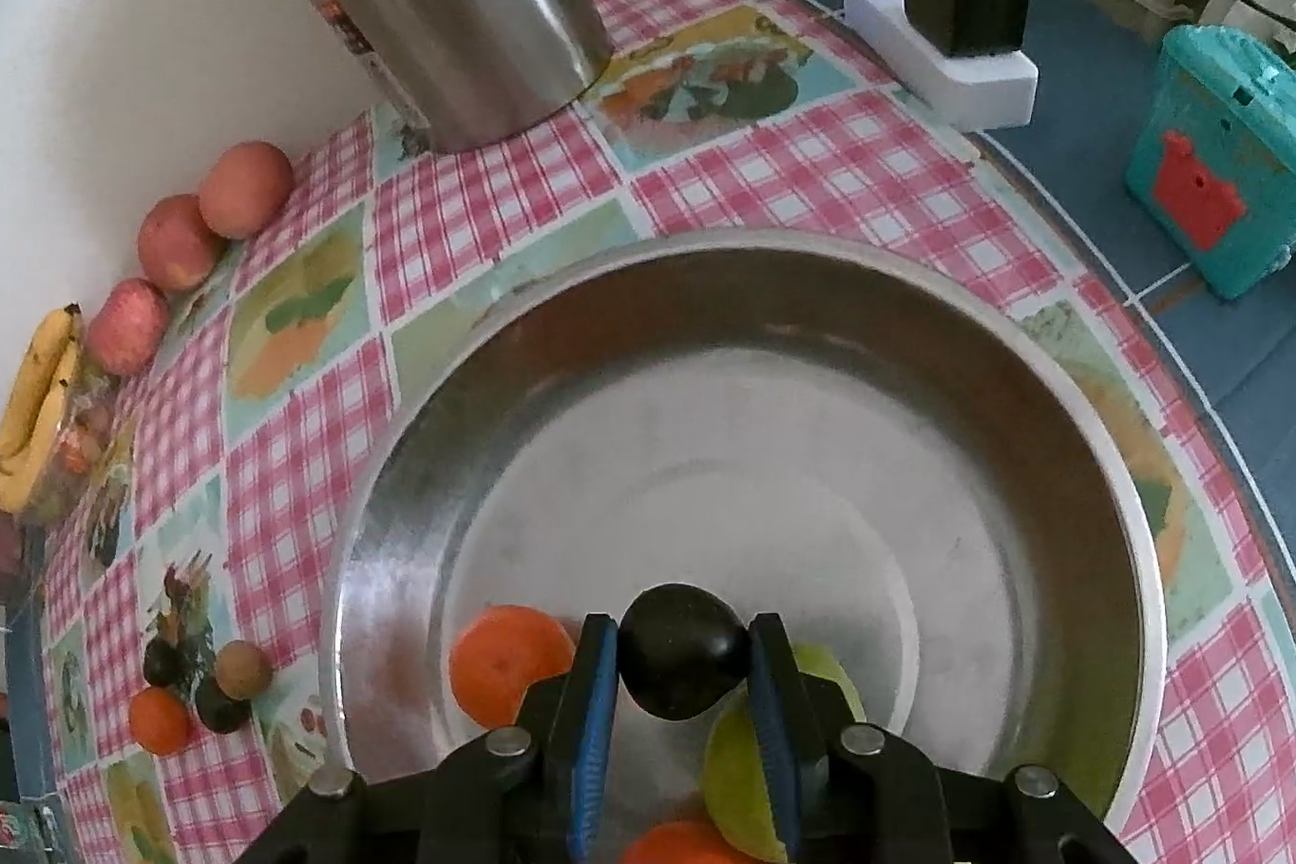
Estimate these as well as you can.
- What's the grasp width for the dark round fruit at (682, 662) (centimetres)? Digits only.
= 2.7
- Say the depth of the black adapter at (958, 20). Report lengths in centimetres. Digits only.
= 14.7
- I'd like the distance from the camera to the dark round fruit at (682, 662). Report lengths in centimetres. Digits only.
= 11.0
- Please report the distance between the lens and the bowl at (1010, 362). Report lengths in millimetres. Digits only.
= 128
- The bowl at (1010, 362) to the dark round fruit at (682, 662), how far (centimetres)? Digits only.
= 10.8
